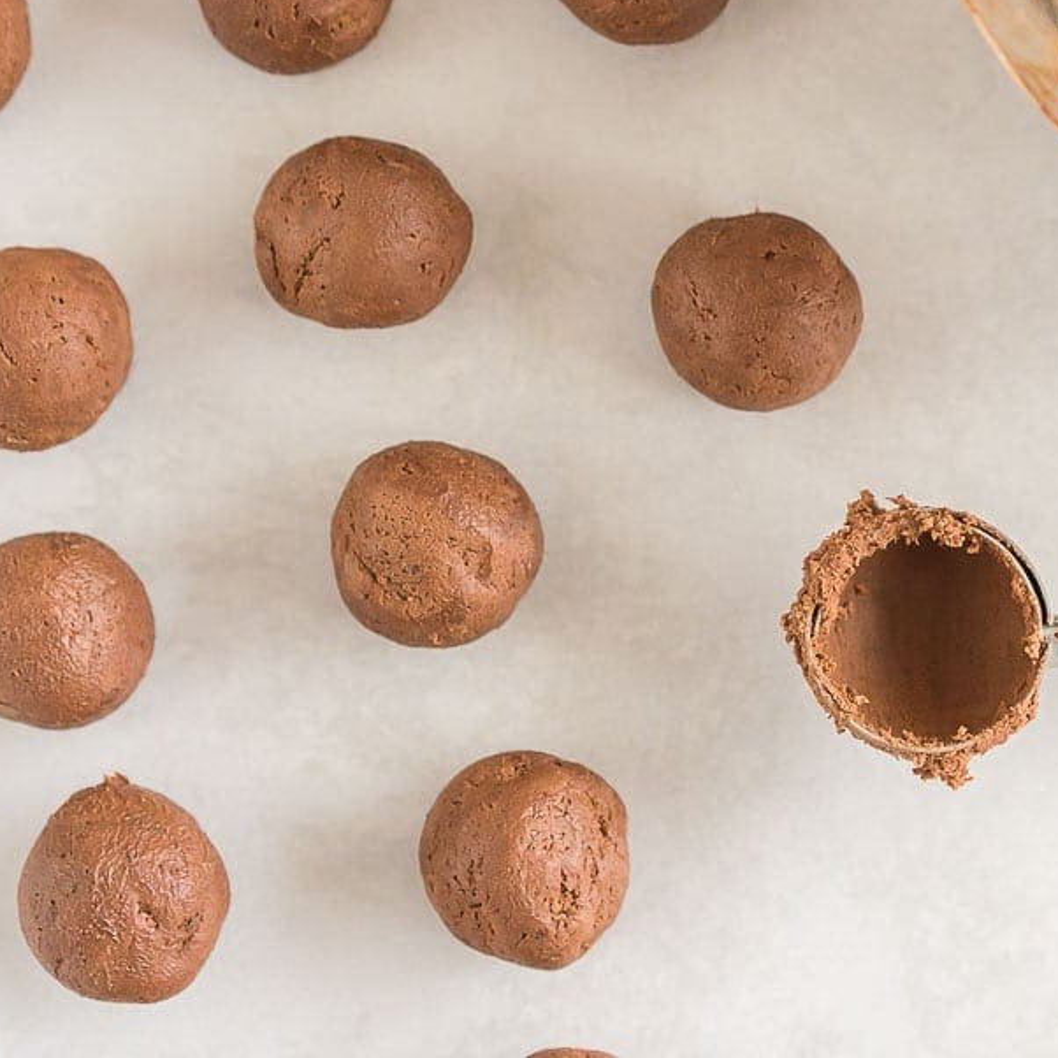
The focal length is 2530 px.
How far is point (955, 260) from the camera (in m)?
0.377
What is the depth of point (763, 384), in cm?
36.0
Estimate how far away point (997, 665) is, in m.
0.355
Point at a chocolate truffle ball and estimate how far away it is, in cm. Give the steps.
Position in the image: (526, 858)
Edge pixels: (492, 754), (561, 965)
Size in pixels = √((561 - 492)² + (965 - 754)²) = 222 px
Real size ≈ 3.1 cm
Depth = focal length × real size / size in pixels = 2530 × 3.1 / 222 = 35.3 cm
